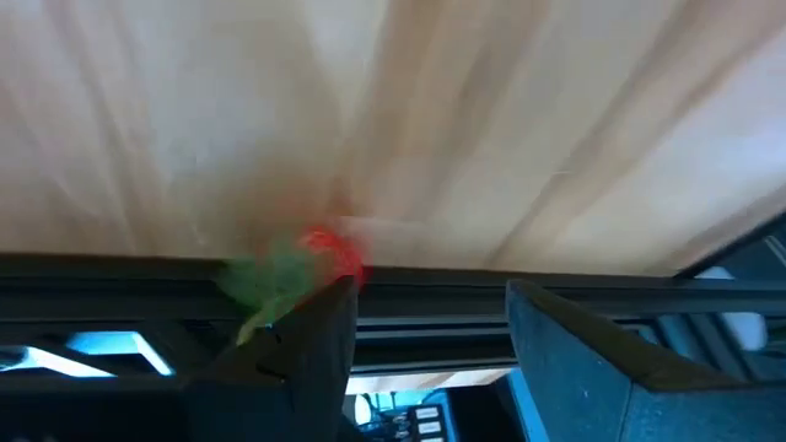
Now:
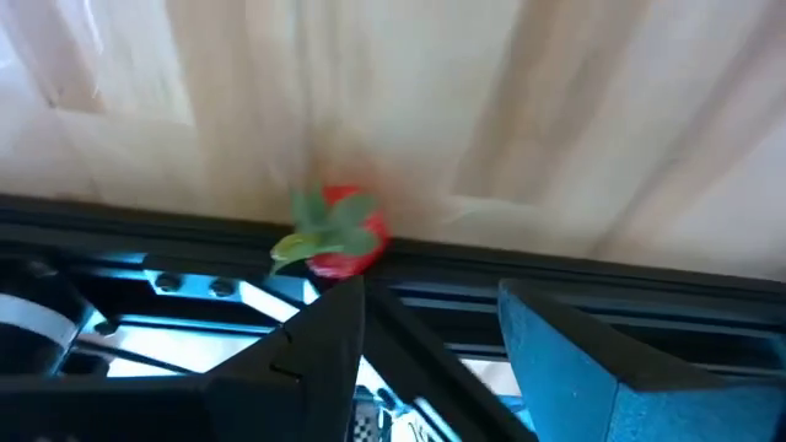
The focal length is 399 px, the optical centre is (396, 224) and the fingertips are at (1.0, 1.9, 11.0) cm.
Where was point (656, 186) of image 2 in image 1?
[552, 198]
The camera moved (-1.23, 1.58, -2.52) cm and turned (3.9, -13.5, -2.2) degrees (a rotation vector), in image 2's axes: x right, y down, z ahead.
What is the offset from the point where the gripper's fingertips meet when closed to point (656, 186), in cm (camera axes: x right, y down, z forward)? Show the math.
Match in image 1: (552, 198)
Lens distortion: small
With the camera's turn undone = (552, 198) rotated by (-3.9, 13.5, 2.2) degrees = (674, 232)
Parallax in y = 232 - 186 = 46 px
Pixels from centre = 232 - 224 = 8 px
Depth = (focal length · move down - pixels from centre · move ahead) / parallax = (399 · 1.58 - 8 · (-2.52)) / 46 = (630.42 - (-20.16)) / 46 = 650.58 / 46 = 14.1 cm
Right of the camera = (x - centre x) · depth / focal length = (656 - 396) · 14.1 / 399 = 9.2 cm
Down from the camera = (y - centre y) · depth / focal length = (186 - 224) · 14.1 / 399 = -1.3 cm
From the fingertips = (right, down, depth) - fingertips = (9.2, -1.3, 14.1) - (1.0, 1.9, 11.0) = (8.2, -3.2, 3.1) cm
Is that point where the fingertips would close? no
